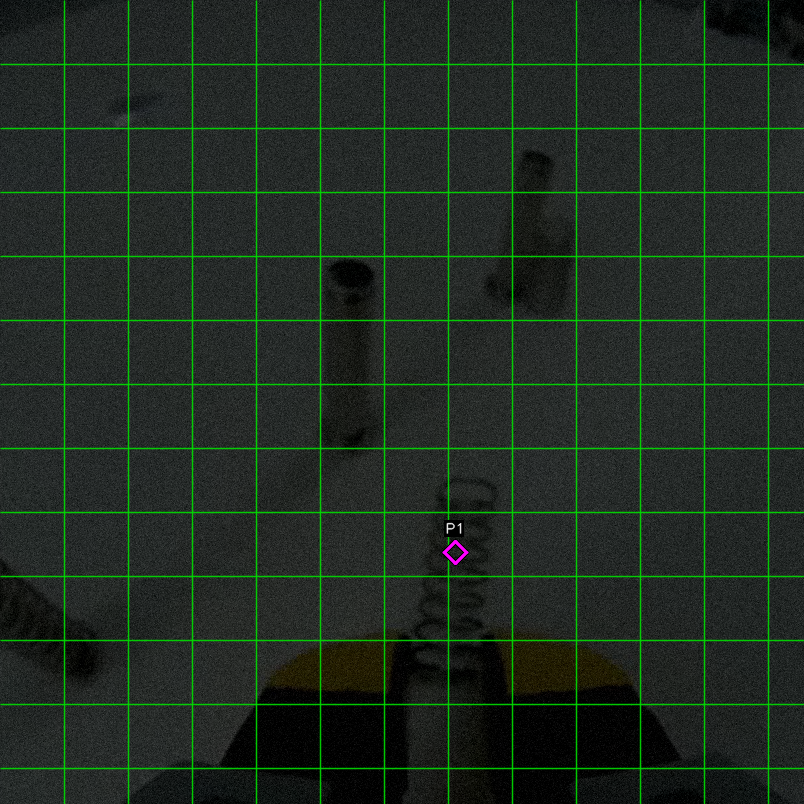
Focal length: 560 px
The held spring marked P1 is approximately 1.6 cm in width.
